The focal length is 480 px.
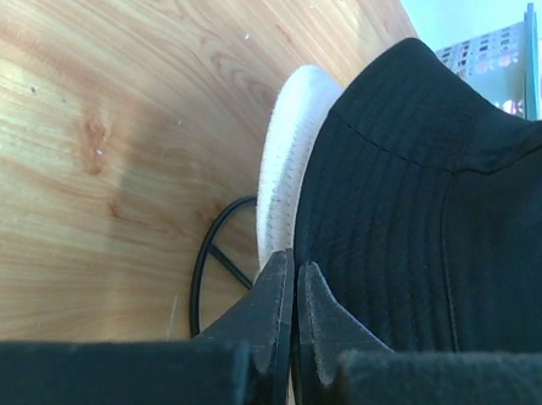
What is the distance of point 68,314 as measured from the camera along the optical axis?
0.204 m

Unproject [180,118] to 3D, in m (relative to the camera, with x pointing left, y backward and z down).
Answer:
(0.051, -0.273, -0.048)

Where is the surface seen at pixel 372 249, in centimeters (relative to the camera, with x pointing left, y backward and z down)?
(-3.8, -17.6, 1.8)

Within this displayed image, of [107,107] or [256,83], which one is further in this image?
[256,83]

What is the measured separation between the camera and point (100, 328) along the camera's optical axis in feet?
0.710

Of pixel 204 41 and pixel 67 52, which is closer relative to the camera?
pixel 67 52

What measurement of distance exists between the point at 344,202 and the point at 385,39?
497 mm

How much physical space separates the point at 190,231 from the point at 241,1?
174 mm

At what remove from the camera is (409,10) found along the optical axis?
75.0 cm

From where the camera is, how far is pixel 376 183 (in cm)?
18.7

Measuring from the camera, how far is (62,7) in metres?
0.215

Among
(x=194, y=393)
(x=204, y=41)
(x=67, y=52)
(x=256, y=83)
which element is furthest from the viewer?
(x=256, y=83)

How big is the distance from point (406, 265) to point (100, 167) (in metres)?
0.144

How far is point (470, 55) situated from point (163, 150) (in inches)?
17.26

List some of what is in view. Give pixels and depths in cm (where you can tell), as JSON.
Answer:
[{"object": "cream brim", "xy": [288, 155]}, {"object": "black brim", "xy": [411, 215], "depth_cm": 18.2}]

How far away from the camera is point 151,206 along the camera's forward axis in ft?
0.817

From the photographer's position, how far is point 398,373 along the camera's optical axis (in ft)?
0.108

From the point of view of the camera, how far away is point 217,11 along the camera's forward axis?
0.313 meters
